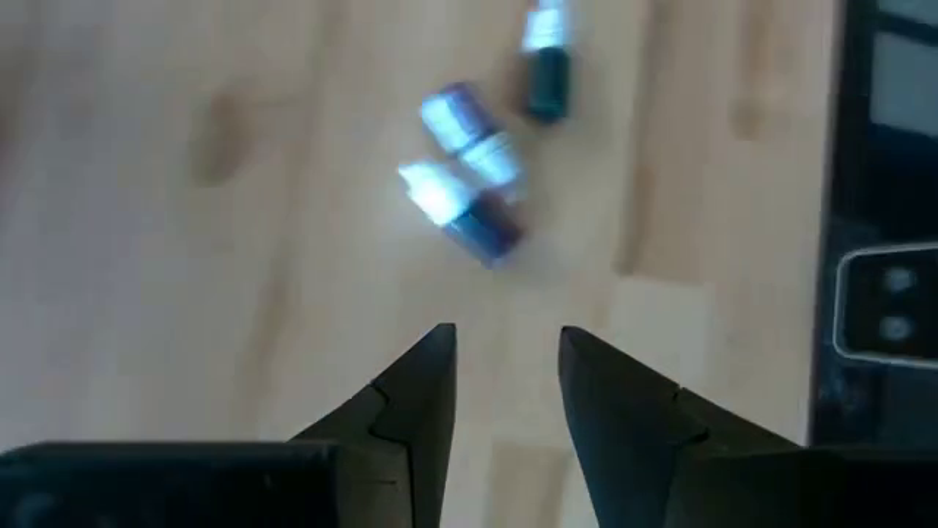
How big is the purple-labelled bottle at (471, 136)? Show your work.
True size ≈ 5.0 cm
Edges: (439, 92), (518, 200)
Size in pixels = sqrt((518 - 439)^2 + (200 - 92)^2) = 134 px
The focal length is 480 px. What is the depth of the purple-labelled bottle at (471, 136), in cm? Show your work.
Depth = focal length * true size / size in pixels = 480 * 5.0 / 134 = 17.9 cm
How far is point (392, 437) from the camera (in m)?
0.06
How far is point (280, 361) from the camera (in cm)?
16.8
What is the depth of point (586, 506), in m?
0.18
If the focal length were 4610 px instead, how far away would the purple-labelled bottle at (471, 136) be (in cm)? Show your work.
Depth = focal length * true size / size in pixels = 4610 * 5.0 / 134 = 172.0 cm
